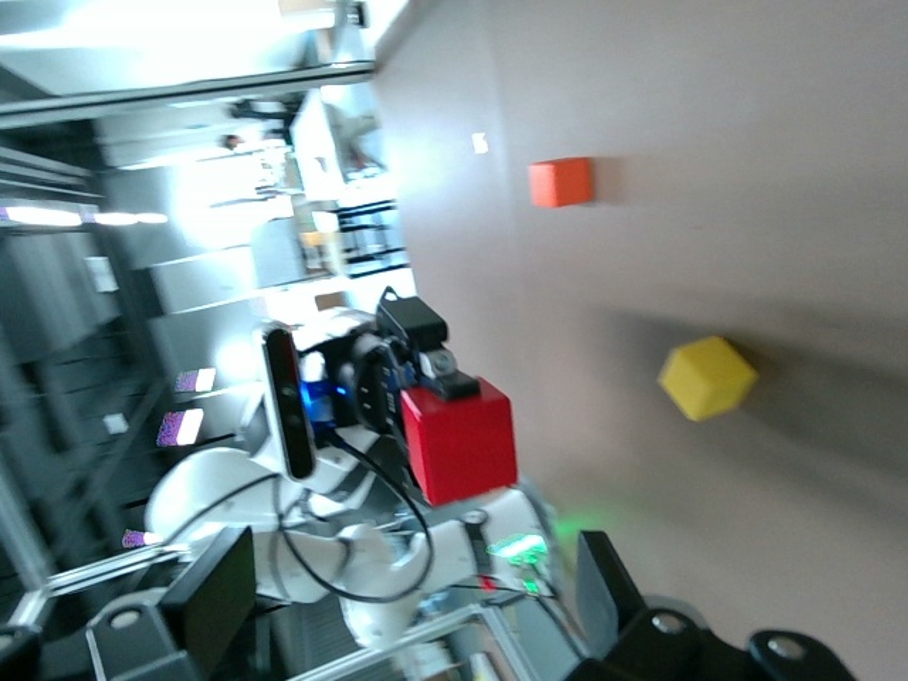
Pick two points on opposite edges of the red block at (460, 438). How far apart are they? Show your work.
True size ≈ 5.0 cm
Edge pixels: (455, 401), (469, 497)
Apparent size = √((469 − 455)² + (497 − 401)²) = 97 px
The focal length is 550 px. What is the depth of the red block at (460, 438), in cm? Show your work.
Distance = focal length × true size / apparent size = 550 × 5.0 / 97 = 28.4 cm
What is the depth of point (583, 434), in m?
0.796
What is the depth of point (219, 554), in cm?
13.1
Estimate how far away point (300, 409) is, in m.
0.397
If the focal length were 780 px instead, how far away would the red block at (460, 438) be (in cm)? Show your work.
Distance = focal length × true size / apparent size = 780 × 5.0 / 97 = 40.2 cm
